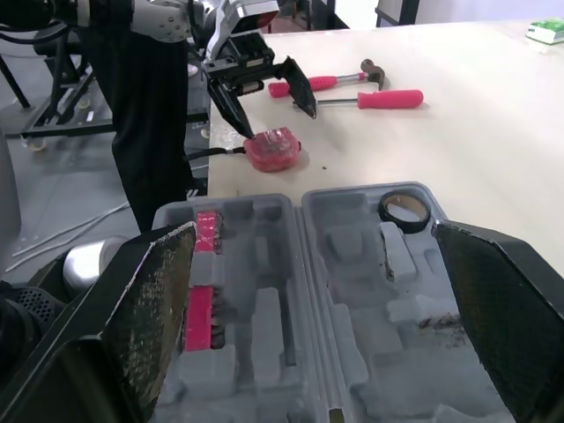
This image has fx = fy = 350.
the black tape roll seen at <402, 198> aperture needed (centimeters): 4
